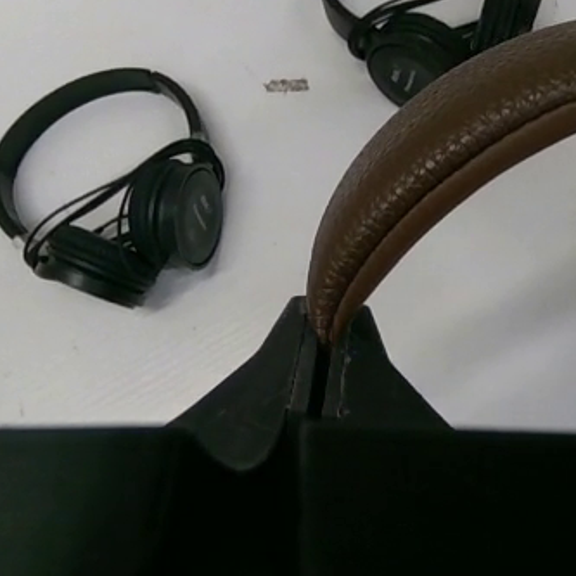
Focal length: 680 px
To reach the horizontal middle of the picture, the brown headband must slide left.
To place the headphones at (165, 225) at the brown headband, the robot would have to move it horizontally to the right in the image.
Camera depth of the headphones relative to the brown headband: farther.
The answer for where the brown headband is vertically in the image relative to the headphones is up.
